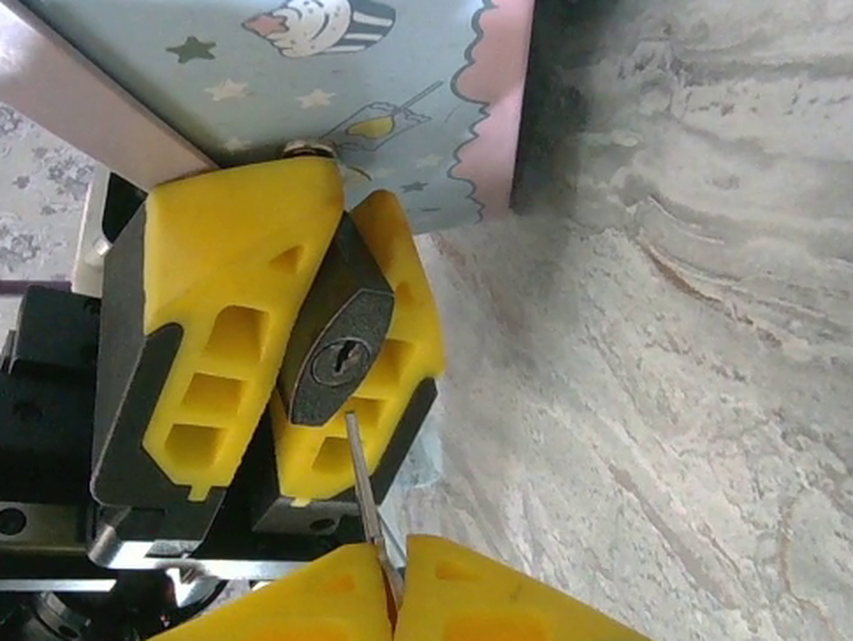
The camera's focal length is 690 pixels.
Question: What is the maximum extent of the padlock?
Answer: About 0.034 m.

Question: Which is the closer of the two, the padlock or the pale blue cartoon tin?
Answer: The pale blue cartoon tin.

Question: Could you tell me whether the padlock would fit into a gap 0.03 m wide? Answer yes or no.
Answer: Yes.

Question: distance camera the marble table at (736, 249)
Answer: About 0.119 m.

